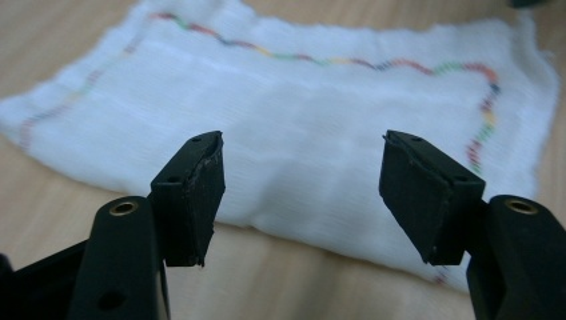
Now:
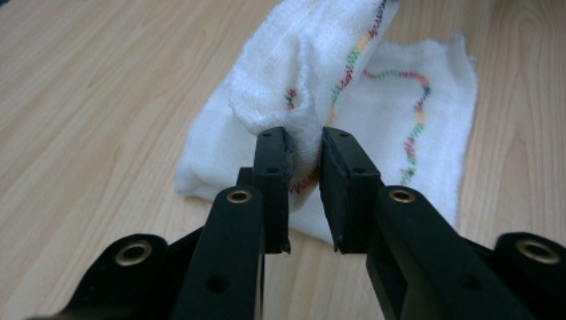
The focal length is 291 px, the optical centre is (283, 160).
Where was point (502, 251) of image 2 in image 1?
on the gripper
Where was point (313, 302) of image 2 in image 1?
out of view
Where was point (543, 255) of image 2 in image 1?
on the gripper
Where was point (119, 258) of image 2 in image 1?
on the gripper
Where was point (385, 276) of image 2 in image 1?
on the gripper
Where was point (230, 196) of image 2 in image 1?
on the gripper
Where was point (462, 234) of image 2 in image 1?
out of view
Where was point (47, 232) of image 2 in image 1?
out of view
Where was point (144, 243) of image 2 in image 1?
on the gripper
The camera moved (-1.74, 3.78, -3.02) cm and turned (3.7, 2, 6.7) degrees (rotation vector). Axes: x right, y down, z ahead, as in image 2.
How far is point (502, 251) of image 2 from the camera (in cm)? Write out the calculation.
In image 1: it moves with the camera, so can't triangulate
Depth ~ 5.8 cm
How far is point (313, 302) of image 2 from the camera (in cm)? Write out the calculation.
In image 1: out of view, so can't triangulate
Depth ~ 13.5 cm
